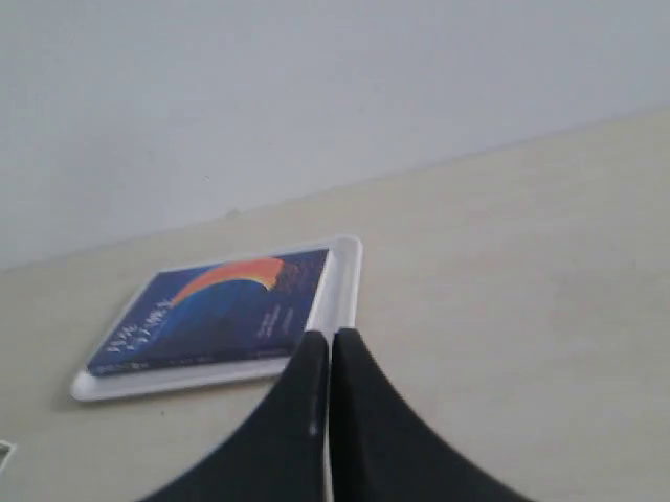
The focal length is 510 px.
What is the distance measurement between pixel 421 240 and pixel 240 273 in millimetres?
191

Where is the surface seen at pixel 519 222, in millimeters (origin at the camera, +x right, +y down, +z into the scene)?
(180, -8, 500)

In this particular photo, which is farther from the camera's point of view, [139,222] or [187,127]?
[139,222]

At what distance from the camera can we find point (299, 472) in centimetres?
6.4

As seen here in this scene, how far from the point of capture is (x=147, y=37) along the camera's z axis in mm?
604

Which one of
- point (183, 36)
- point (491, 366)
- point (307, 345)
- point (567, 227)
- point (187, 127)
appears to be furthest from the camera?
point (187, 127)

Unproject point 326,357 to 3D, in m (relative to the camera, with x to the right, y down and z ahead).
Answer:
(-0.001, 0.025, 0.100)

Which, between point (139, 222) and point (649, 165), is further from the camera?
point (139, 222)

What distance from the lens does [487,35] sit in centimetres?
59.0

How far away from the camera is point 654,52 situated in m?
0.594

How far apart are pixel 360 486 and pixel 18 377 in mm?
573

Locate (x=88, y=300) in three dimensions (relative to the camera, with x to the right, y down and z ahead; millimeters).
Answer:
(-294, 84, 625)

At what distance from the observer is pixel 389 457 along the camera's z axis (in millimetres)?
68

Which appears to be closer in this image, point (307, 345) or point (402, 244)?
point (307, 345)

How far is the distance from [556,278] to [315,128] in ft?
1.160

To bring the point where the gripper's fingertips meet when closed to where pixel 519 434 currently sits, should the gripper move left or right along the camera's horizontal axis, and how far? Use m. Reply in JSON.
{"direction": "right", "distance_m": 0.111}

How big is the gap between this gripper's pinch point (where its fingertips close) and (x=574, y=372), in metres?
0.272

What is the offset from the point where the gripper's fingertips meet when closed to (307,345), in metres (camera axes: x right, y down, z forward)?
(-0.005, -0.008, -0.015)

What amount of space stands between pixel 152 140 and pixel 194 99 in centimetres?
8.2

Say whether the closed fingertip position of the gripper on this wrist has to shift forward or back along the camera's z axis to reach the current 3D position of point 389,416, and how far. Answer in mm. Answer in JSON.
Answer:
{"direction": "back", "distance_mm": 40}

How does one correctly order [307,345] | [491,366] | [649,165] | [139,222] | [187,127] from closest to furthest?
[307,345]
[491,366]
[649,165]
[187,127]
[139,222]

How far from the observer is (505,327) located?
0.386 metres

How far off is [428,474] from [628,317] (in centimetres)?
35.5

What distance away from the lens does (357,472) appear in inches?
2.57

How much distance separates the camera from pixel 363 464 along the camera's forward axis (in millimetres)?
66

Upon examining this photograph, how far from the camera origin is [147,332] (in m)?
0.494

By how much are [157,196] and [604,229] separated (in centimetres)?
54.4
